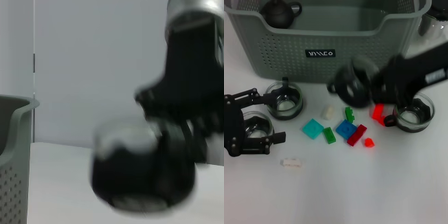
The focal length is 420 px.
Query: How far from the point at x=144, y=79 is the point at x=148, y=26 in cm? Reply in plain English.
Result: Taking depth into account, the point at x=148, y=26 and the point at x=144, y=79 are 11.3cm apart.
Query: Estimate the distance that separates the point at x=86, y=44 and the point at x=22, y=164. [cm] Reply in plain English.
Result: The estimated distance from the point at x=22, y=164 to the point at x=86, y=44 is 54.8cm.
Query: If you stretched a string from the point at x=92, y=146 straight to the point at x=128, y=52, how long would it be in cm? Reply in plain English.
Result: Between the point at x=92, y=146 and the point at x=128, y=52, the distance is 23.4cm.
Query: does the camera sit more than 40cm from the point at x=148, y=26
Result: Yes.
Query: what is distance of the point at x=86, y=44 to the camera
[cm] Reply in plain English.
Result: Looking through the camera, the point at x=86, y=44 is about 91.7cm away.
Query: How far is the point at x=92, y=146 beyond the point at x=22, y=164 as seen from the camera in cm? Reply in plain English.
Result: With the point at x=22, y=164 set to zero depth, the point at x=92, y=146 sits at 55.8cm.
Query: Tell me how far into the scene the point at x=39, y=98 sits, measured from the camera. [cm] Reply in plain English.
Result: From the viewpoint of this photo, the point at x=39, y=98 is 96.9cm away.
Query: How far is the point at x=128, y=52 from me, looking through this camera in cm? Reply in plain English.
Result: The point at x=128, y=52 has a depth from the camera of 90.0cm.
